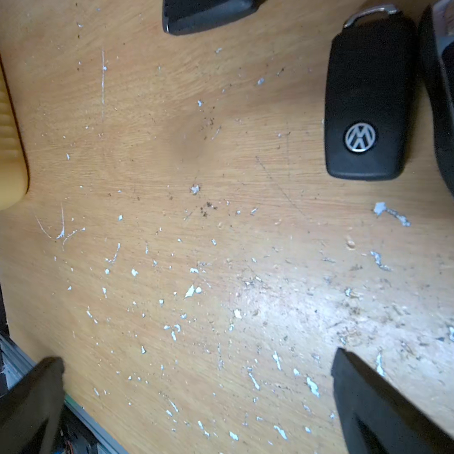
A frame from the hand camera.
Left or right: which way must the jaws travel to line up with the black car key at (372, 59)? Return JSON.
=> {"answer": "right"}
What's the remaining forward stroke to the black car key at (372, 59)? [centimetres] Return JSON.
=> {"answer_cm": 7.3}
